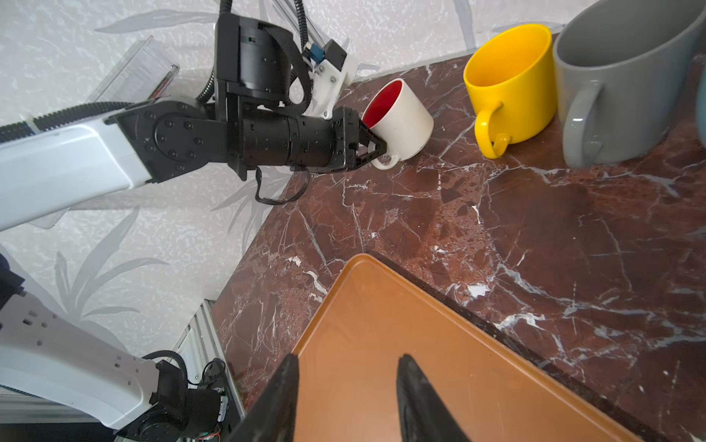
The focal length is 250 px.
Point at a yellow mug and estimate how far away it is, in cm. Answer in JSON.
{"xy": [513, 49], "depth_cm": 28.9}
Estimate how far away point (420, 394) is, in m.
0.071
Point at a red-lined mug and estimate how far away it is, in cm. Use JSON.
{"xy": [398, 118], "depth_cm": 34.0}
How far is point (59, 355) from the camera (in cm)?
26.4
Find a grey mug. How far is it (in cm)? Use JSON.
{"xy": [626, 48], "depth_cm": 21.9}
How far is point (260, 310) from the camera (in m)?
0.513
